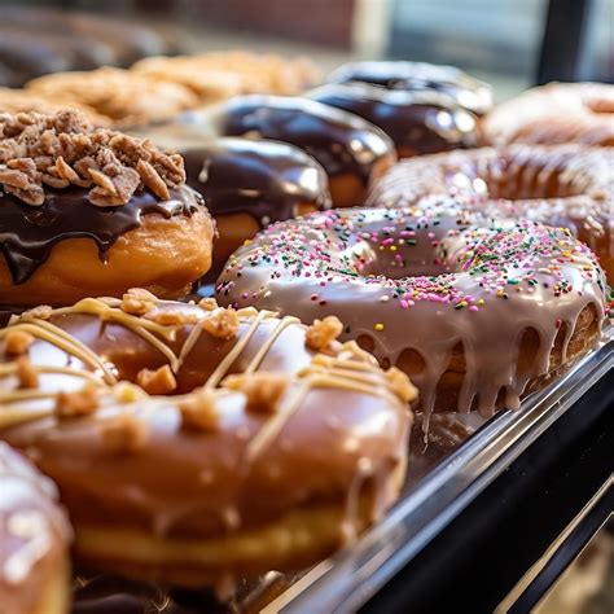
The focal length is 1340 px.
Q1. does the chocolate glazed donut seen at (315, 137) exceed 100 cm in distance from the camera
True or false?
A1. False.

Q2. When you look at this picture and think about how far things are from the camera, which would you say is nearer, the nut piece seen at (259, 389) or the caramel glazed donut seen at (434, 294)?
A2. The nut piece.

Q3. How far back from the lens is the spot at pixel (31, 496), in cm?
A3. About 24.1 cm.

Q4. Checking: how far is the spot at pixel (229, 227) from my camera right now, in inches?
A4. About 16.4 in.

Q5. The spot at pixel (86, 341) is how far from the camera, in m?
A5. About 0.300 m.

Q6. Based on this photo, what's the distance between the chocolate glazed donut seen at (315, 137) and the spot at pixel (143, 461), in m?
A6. About 0.264 m.

